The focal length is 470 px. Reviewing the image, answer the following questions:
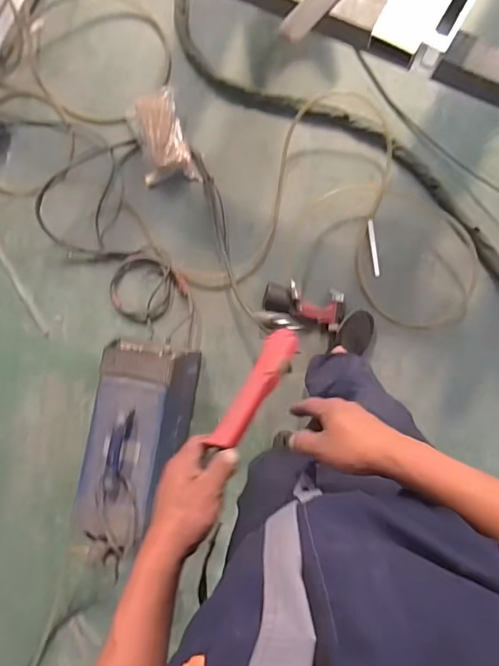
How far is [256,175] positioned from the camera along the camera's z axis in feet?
4.679

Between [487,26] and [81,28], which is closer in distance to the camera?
[487,26]

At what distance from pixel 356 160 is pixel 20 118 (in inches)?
42.06

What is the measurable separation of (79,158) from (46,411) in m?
0.779

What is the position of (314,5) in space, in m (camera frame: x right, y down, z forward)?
(0.139, -0.699, 0.988)

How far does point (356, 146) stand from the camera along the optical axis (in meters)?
1.400

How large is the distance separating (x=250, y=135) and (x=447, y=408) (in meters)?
0.999

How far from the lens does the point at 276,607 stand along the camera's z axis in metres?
0.308

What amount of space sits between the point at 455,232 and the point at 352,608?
4.240 feet

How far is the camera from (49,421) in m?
1.412

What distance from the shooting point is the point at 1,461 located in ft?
4.682

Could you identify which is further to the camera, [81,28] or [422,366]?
[81,28]

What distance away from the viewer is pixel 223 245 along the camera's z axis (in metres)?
1.425

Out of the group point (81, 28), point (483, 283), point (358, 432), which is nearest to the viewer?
point (358, 432)

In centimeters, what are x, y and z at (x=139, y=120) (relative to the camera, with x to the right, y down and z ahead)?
(-33.9, -65.5, 143.8)

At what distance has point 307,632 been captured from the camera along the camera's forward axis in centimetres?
28.1

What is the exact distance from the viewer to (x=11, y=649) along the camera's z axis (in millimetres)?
1398

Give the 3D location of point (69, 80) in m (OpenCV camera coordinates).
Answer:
(-0.575, -0.806, 1.493)

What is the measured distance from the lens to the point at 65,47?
1504mm

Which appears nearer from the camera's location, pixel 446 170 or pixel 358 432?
pixel 358 432

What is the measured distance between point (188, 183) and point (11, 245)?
58.6 centimetres

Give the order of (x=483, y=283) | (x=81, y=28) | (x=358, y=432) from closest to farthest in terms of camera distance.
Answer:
1. (x=358, y=432)
2. (x=483, y=283)
3. (x=81, y=28)

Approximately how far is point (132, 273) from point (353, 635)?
129.7cm
